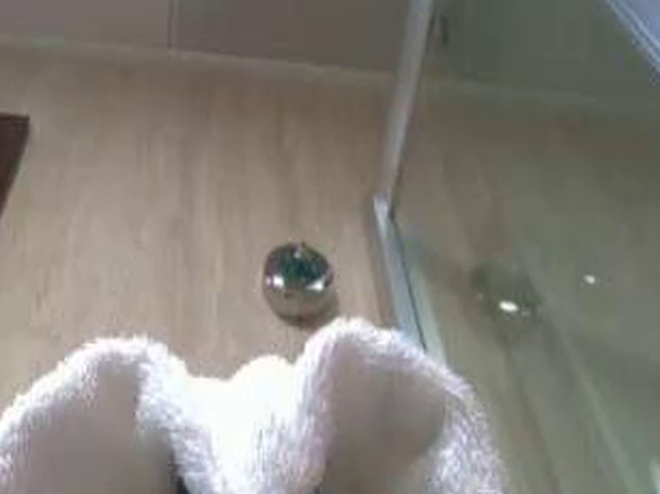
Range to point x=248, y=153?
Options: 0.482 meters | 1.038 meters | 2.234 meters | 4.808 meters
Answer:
1.038 meters
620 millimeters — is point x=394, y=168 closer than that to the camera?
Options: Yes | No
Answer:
No
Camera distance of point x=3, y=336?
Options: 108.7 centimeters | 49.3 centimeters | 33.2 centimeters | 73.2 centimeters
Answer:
73.2 centimeters
